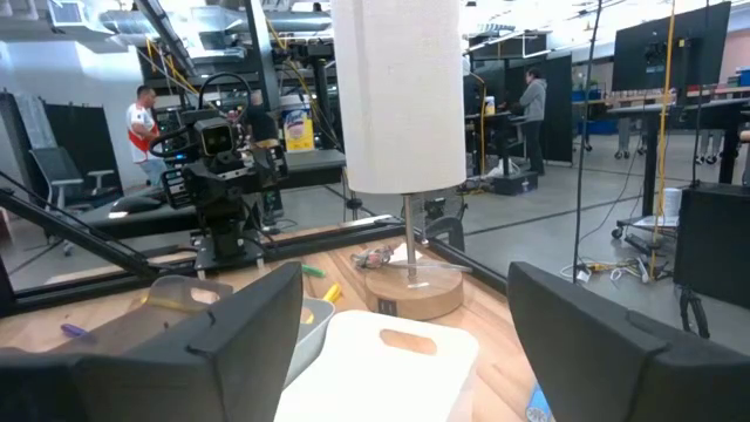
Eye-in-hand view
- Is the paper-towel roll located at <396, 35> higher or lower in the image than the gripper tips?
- Higher.
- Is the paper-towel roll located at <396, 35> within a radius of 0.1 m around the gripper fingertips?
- Nope.
